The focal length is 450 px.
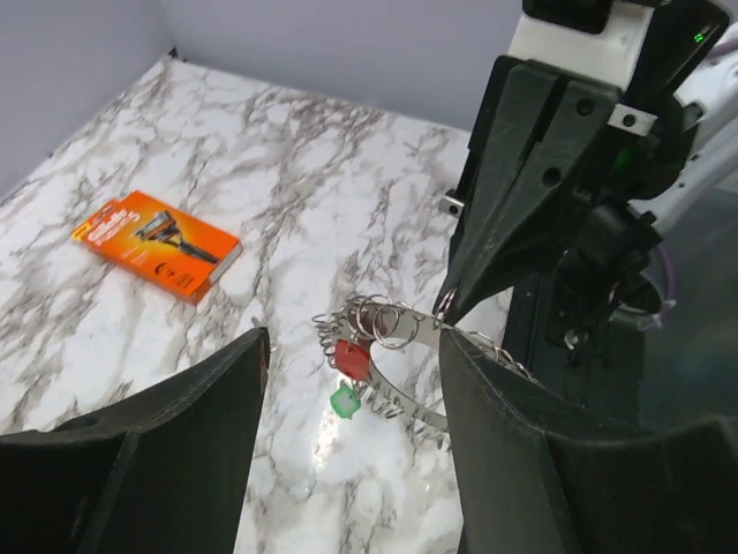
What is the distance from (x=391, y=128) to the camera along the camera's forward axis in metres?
0.746

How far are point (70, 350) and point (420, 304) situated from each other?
40.9 centimetres

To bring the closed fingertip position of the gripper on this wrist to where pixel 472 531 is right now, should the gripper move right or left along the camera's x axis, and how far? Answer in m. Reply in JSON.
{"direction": "right", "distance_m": 0.029}

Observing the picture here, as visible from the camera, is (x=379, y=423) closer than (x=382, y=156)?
Yes

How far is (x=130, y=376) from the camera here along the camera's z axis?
49.4 cm

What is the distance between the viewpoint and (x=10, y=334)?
20.32 inches

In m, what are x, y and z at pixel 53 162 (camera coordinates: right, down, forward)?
(-0.480, -0.181, 0.673)

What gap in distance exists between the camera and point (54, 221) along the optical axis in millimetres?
611

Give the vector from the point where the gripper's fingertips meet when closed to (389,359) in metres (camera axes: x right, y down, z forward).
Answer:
(0.026, 0.069, 0.369)

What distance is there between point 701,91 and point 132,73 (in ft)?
2.767

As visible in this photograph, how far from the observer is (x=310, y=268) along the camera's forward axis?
0.584 metres

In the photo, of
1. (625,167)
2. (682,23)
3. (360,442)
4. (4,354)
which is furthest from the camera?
(4,354)

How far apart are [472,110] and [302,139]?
29.3cm

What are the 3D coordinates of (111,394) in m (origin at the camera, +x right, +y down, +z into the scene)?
(-0.281, 0.120, 0.482)

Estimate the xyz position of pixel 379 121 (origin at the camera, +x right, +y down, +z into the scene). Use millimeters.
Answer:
(13, -269, 755)

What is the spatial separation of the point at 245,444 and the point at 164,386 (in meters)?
0.034

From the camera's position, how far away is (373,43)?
733 millimetres

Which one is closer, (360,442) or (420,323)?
(420,323)

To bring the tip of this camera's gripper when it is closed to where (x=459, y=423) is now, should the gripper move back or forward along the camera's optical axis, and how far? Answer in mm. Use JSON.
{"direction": "back", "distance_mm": 33}

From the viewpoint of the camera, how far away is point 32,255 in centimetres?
57.8

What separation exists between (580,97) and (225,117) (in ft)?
2.196

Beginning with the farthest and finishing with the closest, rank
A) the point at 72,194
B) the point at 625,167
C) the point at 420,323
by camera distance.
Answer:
the point at 72,194, the point at 625,167, the point at 420,323

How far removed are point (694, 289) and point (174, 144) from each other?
77.7cm

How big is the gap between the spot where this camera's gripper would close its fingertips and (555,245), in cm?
14.9

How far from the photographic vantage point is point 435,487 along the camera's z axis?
44.4 centimetres

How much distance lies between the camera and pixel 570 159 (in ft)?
0.668

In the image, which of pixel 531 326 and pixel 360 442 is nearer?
pixel 360 442
